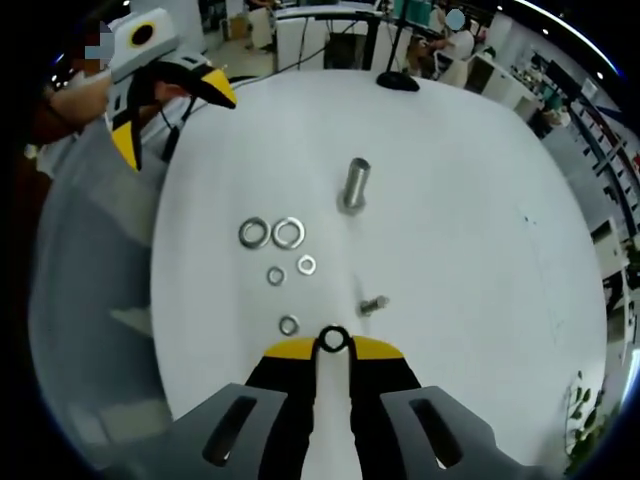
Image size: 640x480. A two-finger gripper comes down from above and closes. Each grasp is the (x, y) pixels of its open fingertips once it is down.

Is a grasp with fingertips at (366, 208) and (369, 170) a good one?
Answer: Yes

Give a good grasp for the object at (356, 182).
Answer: [[337, 178], [373, 193]]

